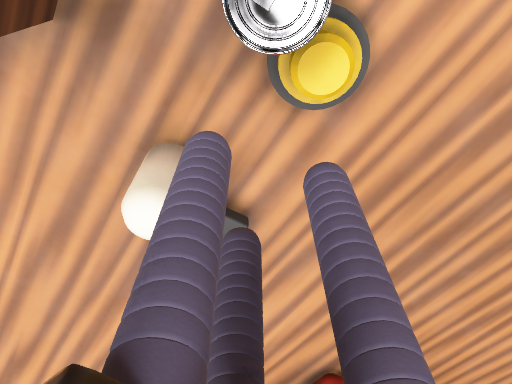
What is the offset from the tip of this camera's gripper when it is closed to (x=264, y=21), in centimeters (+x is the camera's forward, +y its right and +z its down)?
(2.5, 0.3, -7.8)

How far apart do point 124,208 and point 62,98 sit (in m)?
0.103

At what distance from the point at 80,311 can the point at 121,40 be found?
0.991 feet

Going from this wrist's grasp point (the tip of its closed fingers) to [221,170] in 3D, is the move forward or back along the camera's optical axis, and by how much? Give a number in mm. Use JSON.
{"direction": "back", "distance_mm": 36}

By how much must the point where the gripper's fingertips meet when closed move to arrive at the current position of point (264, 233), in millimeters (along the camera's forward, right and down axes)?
(191, 7, 41)

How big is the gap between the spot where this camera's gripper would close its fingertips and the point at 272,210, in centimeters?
17.8

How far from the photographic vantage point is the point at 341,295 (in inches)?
3.20

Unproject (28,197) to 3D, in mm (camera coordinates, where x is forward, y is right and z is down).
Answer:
(308, -198, 5)

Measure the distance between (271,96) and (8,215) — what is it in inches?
10.18

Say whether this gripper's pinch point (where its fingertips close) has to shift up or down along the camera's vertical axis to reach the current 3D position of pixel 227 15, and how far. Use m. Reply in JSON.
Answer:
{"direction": "up", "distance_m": 0.078}

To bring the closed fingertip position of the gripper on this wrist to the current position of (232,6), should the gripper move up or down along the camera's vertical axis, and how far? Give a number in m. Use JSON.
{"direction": "up", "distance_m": 0.083}

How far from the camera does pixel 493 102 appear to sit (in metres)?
0.262

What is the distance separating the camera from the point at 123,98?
10.19 inches

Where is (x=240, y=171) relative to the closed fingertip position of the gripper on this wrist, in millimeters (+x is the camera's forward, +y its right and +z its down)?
(153, -14, -15)

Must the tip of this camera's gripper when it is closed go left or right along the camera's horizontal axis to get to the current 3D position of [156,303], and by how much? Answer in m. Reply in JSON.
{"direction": "left", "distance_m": 0.018}

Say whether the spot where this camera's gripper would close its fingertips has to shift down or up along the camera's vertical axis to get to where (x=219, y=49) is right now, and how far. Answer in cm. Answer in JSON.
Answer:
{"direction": "up", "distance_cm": 9.5}

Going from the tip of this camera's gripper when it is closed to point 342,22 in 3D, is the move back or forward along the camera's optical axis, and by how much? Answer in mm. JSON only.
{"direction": "forward", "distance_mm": 74}

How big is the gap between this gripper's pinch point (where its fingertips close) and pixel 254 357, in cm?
6.4

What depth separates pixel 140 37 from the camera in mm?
236

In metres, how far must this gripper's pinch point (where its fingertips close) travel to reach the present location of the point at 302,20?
0.085
